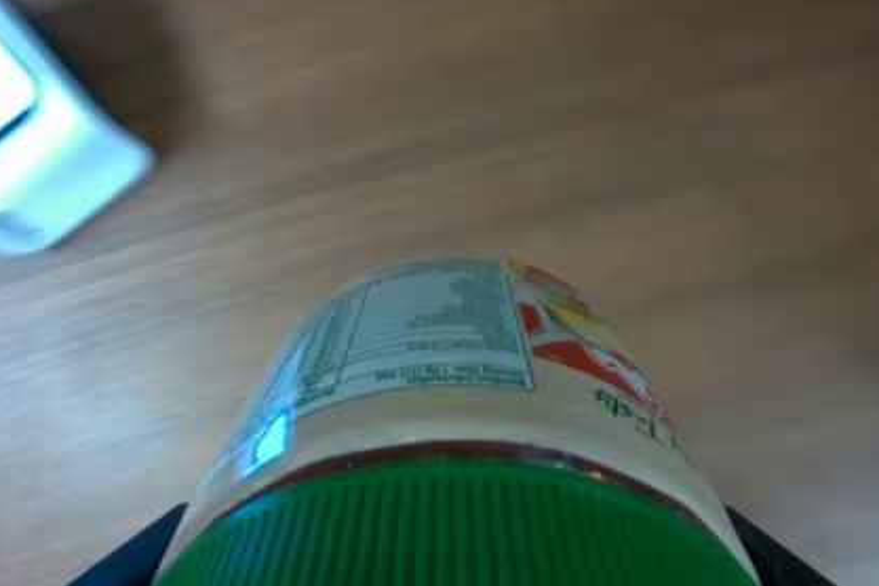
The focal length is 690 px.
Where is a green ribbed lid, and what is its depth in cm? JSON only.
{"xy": [431, 563], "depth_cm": 5.8}
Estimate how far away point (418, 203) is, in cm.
35.7
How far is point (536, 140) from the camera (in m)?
0.355
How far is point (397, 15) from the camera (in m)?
0.361
